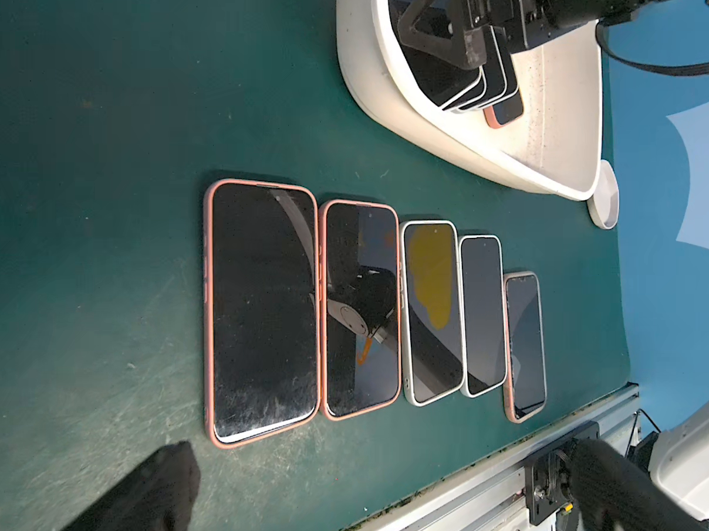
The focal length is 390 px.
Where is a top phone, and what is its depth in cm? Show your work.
Position in the image: (259, 218)
Endpoints: (205, 314), (316, 312)
Size in pixels = √((316 - 205)² + (314 - 312)²) = 111 px
Real size ≈ 7.0 cm
Depth = focal length · real size / size in pixels = 390 · 7.0 / 111 = 24.6 cm
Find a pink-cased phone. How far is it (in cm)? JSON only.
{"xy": [228, 181], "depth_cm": 23.4}
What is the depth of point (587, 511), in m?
0.09
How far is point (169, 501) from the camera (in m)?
0.07
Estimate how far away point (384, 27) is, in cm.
23.5
